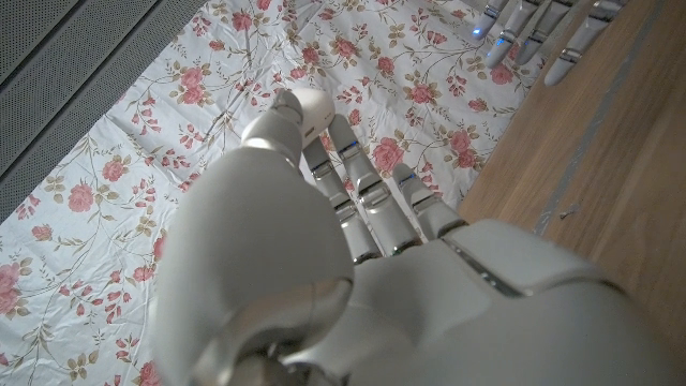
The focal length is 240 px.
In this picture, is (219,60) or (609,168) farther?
(219,60)

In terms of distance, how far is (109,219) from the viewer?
56.1 cm

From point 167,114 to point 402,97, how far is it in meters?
0.623

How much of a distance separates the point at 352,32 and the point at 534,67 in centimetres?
51.0

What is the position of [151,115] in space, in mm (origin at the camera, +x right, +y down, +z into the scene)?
(-481, -198, 616)

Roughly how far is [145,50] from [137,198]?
3.722 feet

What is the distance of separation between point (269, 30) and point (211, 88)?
0.721 ft

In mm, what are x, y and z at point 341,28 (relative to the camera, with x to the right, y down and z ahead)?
(10, -453, 690)

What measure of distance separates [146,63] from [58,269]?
120.2 cm

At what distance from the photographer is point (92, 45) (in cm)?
107.4

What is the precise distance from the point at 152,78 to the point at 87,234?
386mm

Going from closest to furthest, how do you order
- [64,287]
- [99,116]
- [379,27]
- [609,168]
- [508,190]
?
1. [609,168]
2. [508,190]
3. [64,287]
4. [379,27]
5. [99,116]

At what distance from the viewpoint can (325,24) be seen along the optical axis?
686 mm

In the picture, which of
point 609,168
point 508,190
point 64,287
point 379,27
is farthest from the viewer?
point 379,27

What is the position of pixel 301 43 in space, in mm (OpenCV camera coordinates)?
(-99, -394, 657)

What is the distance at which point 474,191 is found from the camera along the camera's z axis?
54.8 centimetres

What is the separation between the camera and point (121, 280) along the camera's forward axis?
0.538m

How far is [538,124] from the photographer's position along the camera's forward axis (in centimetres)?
47.1

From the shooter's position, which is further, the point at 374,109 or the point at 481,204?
the point at 374,109

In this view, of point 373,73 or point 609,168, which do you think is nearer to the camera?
point 609,168

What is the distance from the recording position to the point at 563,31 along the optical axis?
25.64 inches

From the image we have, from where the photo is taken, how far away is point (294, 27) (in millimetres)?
665

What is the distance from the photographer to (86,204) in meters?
0.564
